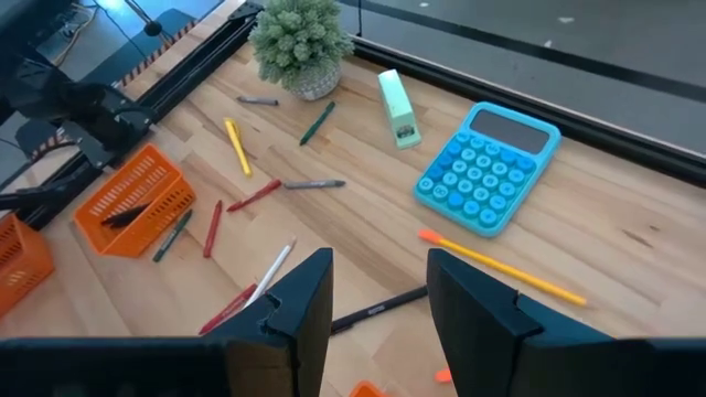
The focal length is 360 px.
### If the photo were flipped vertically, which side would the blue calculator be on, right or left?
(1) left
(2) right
2

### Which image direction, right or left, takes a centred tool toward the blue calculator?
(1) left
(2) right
2

